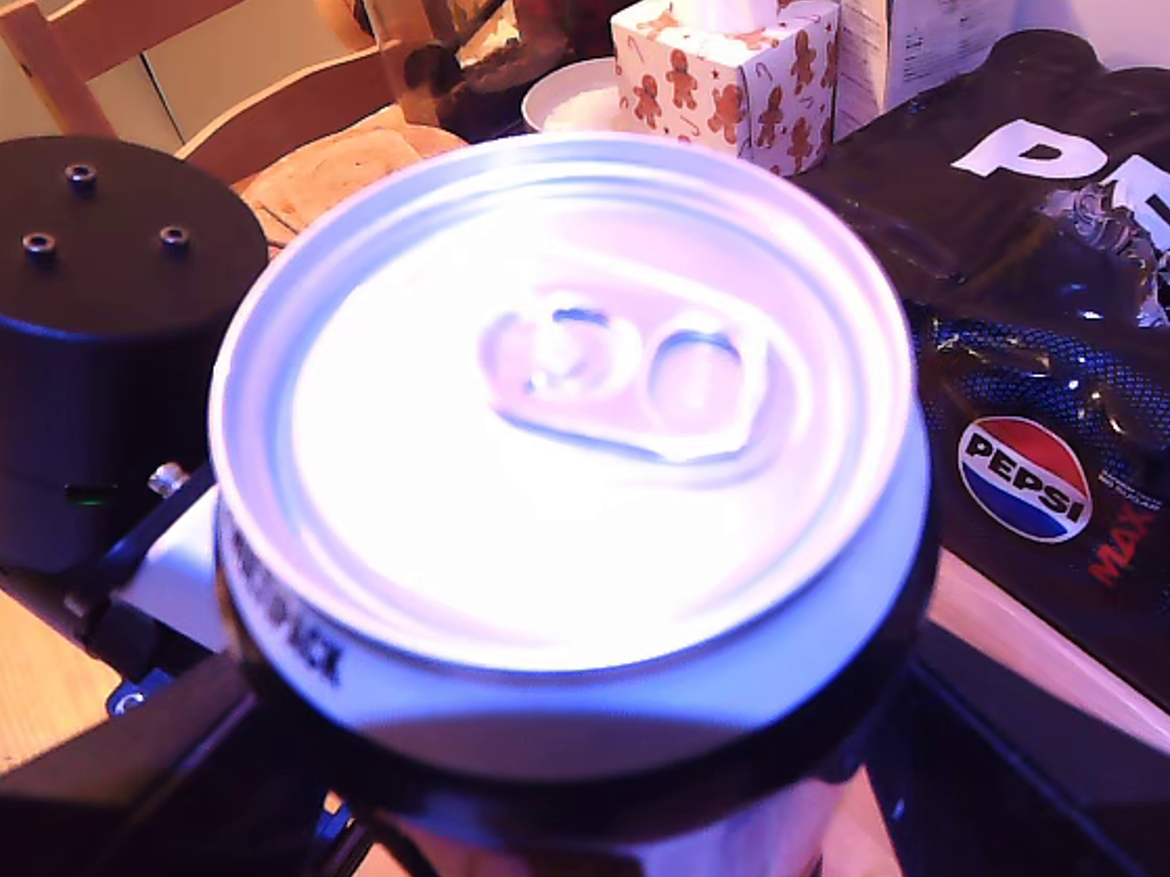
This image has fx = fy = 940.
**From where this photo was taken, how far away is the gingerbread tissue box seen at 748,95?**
58 cm

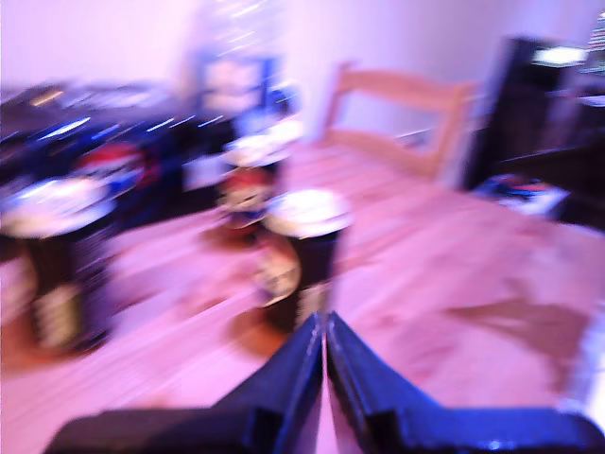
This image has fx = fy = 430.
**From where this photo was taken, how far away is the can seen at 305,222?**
32 cm

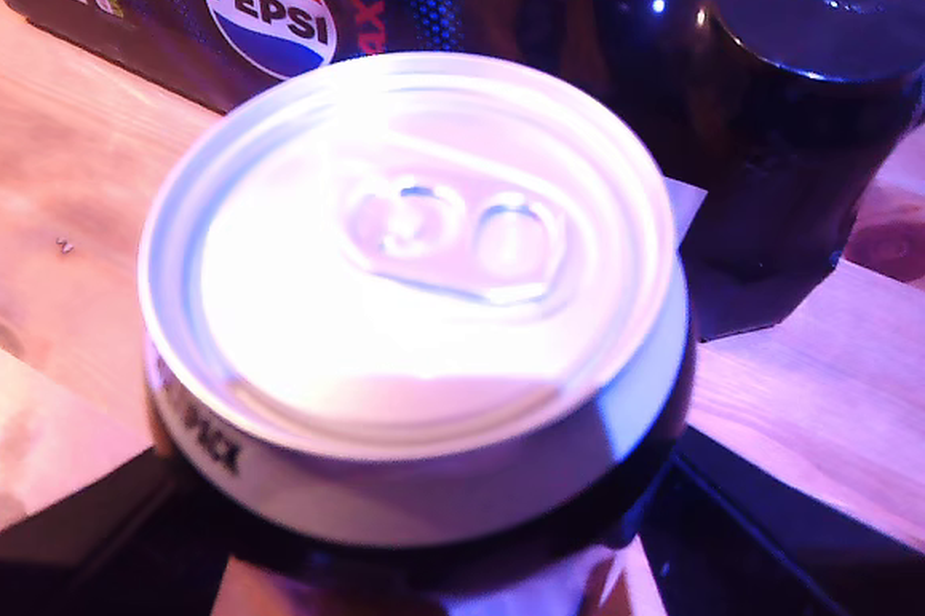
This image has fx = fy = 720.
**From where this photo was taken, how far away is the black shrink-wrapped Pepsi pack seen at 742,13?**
18 cm

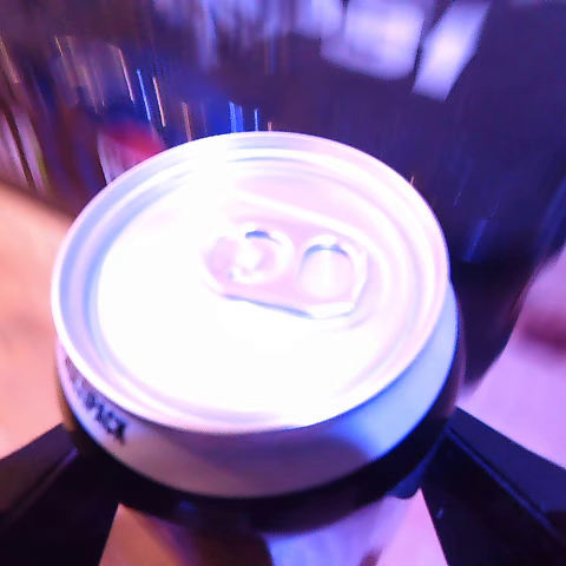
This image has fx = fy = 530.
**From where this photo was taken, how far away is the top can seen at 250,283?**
8 cm

